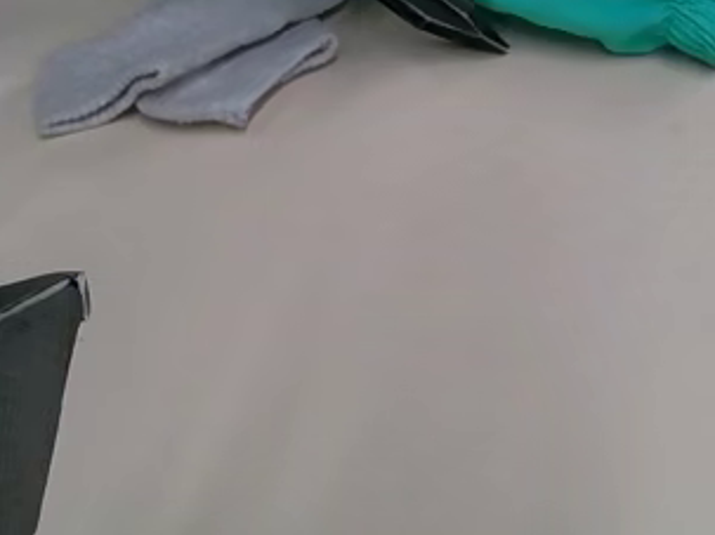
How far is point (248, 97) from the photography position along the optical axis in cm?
37.3

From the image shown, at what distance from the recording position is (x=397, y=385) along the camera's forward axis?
249 mm

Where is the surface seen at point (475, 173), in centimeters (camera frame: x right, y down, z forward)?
(4.1, -3.3, 31.9)

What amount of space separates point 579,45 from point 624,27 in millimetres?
19

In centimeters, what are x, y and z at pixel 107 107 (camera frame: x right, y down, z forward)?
(-10.7, -6.8, 38.8)

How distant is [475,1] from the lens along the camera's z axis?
1.285ft

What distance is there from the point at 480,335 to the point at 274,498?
72mm

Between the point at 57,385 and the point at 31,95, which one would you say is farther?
the point at 31,95

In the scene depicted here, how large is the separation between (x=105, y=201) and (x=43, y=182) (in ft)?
0.108

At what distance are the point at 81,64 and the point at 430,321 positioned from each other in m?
0.230

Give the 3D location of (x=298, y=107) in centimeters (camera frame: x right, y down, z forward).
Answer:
(-2.4, -6.5, 36.9)

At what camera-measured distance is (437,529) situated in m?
0.213

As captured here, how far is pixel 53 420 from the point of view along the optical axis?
0.096 meters

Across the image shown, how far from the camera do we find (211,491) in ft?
0.769

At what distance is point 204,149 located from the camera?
1.182ft

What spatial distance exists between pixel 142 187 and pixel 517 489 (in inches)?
7.71

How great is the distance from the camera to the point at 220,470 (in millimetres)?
239

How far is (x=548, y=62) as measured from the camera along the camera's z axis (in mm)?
364

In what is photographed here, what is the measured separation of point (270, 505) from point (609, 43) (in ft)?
0.758
